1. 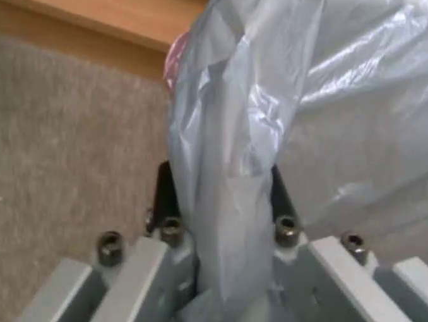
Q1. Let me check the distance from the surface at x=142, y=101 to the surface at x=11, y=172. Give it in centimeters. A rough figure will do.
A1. 17 cm.

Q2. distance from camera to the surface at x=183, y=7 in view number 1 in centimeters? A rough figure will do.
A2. 40 cm.

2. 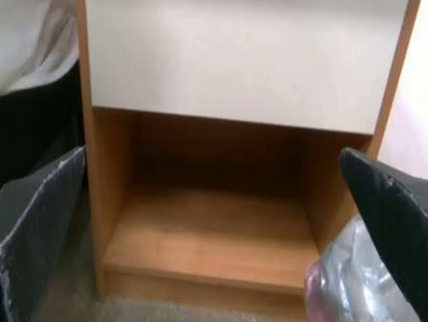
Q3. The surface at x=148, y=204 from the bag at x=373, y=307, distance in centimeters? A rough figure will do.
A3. 45 cm.

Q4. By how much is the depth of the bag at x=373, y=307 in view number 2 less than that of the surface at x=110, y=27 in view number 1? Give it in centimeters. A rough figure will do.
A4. 13 cm.

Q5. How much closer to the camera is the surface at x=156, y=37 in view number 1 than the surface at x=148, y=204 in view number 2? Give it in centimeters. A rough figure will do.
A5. 24 cm.

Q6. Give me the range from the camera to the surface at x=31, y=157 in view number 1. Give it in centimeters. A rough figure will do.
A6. 33 cm.

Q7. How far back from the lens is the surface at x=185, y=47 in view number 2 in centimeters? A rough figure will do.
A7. 36 cm.

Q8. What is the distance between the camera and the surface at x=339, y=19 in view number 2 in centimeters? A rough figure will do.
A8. 35 cm.

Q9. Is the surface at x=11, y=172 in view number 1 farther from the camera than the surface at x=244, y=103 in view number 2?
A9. No.

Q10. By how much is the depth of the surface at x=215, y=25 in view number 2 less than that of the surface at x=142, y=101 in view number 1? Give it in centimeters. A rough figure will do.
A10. 6 cm.

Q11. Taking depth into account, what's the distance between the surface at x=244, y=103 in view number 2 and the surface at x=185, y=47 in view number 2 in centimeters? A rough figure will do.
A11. 9 cm.

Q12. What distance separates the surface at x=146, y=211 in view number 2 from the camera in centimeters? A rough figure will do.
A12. 60 cm.

